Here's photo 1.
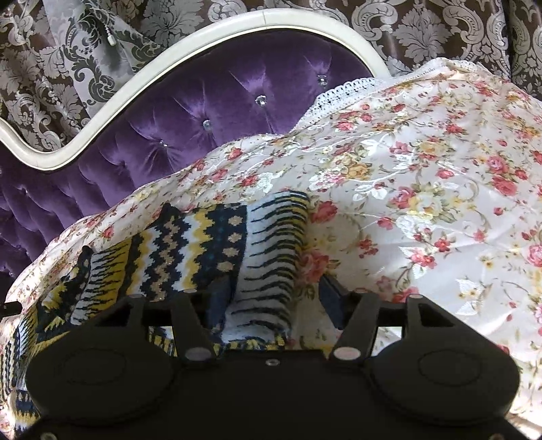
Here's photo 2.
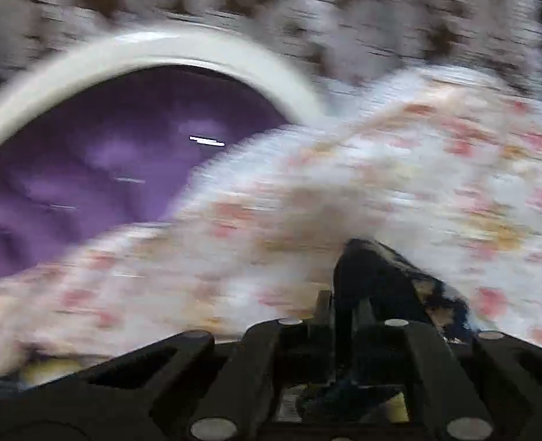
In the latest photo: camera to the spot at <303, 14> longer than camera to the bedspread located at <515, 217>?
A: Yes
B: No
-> A
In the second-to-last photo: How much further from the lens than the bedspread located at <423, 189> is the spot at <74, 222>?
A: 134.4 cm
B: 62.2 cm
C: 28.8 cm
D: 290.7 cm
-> C
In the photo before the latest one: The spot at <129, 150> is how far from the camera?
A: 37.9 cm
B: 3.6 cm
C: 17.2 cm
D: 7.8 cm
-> A
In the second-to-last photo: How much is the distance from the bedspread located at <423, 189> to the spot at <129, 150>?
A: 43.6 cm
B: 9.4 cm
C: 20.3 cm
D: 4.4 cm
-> A
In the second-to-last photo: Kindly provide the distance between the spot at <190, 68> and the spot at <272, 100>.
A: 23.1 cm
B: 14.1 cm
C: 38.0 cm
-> B
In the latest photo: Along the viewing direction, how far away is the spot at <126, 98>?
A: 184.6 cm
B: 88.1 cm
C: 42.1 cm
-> C
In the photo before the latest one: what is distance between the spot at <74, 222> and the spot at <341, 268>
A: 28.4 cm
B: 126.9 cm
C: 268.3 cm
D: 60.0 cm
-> D
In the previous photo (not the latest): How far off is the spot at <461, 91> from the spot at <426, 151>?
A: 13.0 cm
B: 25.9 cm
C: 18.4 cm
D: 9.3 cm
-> C
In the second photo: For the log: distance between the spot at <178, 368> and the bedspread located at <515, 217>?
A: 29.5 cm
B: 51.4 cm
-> A
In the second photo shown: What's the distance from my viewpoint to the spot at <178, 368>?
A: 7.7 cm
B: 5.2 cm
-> A
